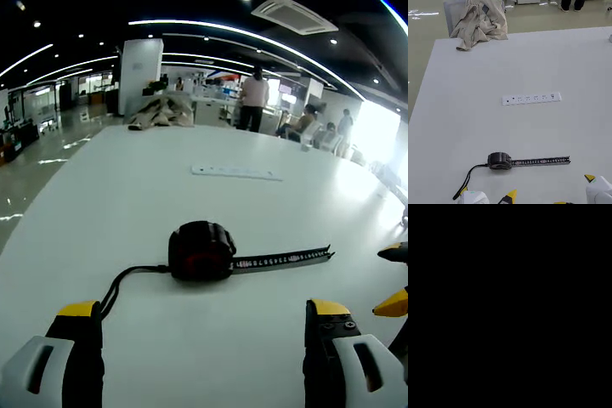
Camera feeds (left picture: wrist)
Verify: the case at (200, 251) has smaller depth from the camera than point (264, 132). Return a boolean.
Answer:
True
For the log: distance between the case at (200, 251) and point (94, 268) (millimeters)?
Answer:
175 millimeters or so.
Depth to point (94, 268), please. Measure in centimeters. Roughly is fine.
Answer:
About 23 centimeters.
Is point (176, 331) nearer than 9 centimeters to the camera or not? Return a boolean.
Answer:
False
